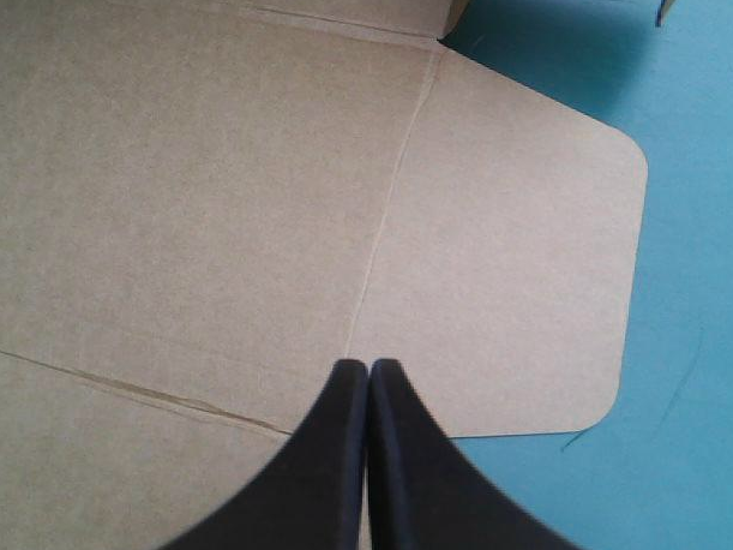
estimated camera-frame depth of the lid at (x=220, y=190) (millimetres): 261
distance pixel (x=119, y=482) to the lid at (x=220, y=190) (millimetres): 122
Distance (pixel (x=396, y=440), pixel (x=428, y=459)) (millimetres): 7
